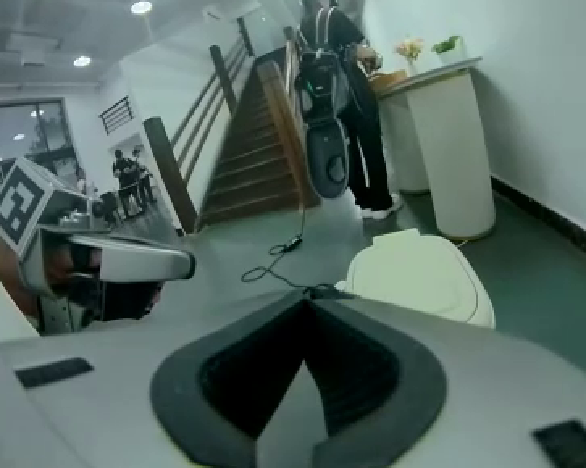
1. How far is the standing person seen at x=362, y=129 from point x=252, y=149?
About 2.2 metres apart.
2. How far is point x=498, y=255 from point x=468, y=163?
It's about 0.4 metres.
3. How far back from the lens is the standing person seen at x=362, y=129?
Approximately 1.3 metres.
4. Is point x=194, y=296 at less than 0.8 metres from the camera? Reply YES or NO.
NO
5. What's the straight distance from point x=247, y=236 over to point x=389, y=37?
My estimate is 2.8 metres.
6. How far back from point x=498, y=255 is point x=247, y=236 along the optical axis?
Just about 1.3 metres.
